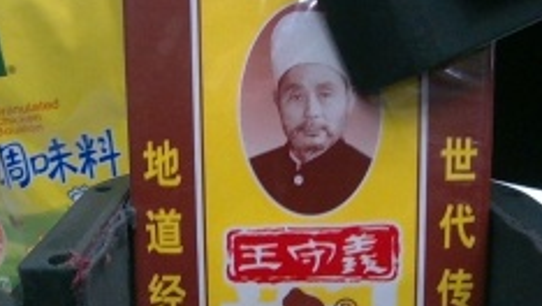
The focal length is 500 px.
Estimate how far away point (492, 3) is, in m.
0.07
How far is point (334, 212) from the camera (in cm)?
7.5
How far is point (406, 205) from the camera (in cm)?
7.5
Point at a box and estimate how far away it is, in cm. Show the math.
Location: (309, 265)
Endpoints: (133, 204), (487, 200)
Size in pixels = sqrt((487 - 133)**2 + (204 - 200)**2) = 354 px
True size ~ 5.3 cm
Depth = focal length * true size / size in pixels = 500 * 5.3 / 354 = 7.5 cm
